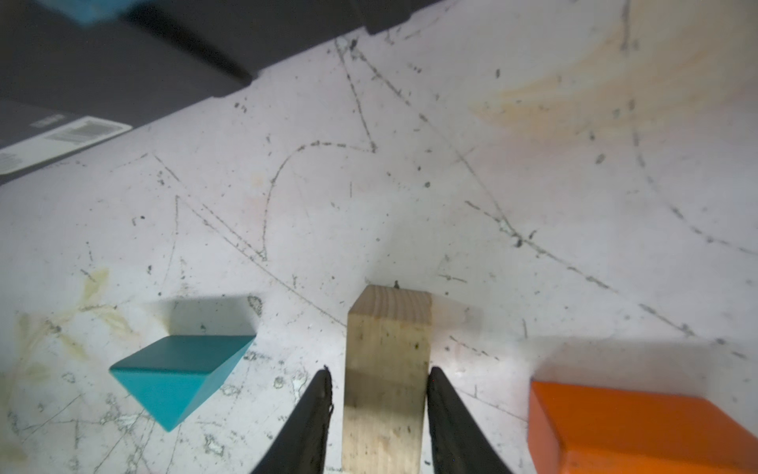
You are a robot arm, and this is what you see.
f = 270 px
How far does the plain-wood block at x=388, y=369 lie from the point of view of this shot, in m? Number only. 0.091
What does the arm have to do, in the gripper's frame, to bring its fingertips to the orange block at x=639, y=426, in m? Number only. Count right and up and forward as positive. [0.088, -0.006, -0.009]
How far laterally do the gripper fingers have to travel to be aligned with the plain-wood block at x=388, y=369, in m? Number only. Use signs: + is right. 0.004
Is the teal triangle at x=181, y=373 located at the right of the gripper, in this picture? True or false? false
